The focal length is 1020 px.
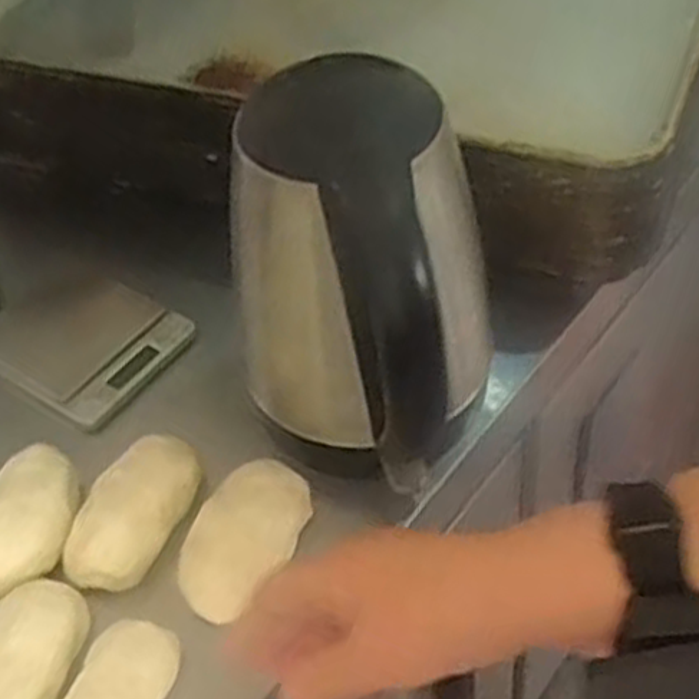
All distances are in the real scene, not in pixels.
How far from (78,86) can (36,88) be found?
0.120 ft

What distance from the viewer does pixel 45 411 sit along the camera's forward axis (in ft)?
2.216

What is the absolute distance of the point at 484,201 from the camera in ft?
2.192

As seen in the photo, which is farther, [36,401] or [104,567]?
[36,401]

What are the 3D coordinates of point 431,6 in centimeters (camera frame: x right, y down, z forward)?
(6.5, -27.2, 80.2)

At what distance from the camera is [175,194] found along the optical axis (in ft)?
2.618

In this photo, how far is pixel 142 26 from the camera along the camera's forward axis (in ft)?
2.615

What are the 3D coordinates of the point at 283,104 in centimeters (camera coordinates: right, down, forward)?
(-3.2, -12.0, 49.5)

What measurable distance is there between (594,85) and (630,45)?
0.145 feet

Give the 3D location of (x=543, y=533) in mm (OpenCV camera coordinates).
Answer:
(73, 70, 384)

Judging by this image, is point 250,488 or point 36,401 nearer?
point 250,488

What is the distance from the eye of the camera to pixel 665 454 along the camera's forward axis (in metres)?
1.638

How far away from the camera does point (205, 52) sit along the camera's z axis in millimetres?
771

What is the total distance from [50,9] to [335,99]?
466 millimetres

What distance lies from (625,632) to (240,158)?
0.940ft

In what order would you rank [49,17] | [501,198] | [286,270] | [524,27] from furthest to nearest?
[49,17]
[524,27]
[501,198]
[286,270]

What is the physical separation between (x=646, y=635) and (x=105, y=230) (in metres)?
0.618

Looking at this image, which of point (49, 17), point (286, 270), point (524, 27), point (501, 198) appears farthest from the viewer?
point (49, 17)

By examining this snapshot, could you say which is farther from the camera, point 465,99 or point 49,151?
point 49,151

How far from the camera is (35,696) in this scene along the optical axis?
1.703 ft

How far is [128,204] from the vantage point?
824mm

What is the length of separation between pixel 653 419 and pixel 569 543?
132.5cm

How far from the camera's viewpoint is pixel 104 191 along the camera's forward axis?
0.820 metres
